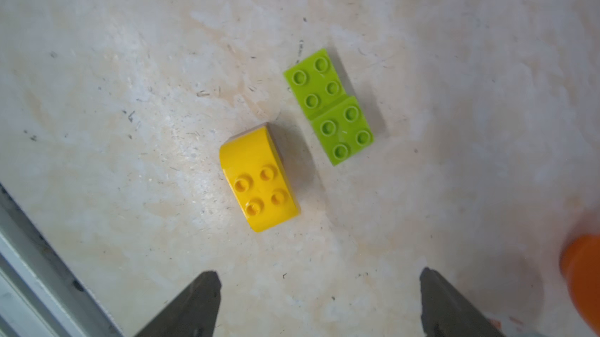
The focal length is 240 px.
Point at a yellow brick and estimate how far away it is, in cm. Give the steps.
Position in the image: (253, 169)
Edge pixels: (239, 134), (275, 224)
Size in pixels = sqrt((275 - 239)**2 + (224 - 134)**2) = 97 px
Real size ~ 6.0 cm
Distance = focal length * real size / size in pixels = 240 * 6.0 / 97 = 14.8 cm
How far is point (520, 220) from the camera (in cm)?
22.5
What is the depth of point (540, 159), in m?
0.214
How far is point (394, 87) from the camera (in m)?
0.184
